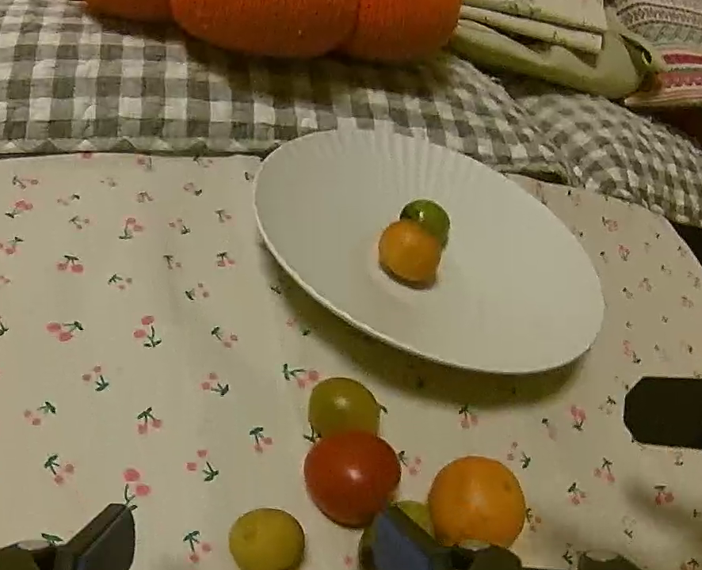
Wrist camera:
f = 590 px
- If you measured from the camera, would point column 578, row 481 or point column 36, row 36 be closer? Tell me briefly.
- Point column 578, row 481 is closer.
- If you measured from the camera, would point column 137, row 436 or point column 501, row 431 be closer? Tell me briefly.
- Point column 137, row 436 is closer.
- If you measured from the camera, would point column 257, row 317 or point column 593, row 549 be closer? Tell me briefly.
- Point column 593, row 549 is closer.
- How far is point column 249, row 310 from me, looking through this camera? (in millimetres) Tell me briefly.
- It's 298 mm away.
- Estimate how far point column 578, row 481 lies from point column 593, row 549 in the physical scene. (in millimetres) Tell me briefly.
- About 39 mm.
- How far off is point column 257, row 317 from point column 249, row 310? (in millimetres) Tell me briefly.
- That's roughly 6 mm.
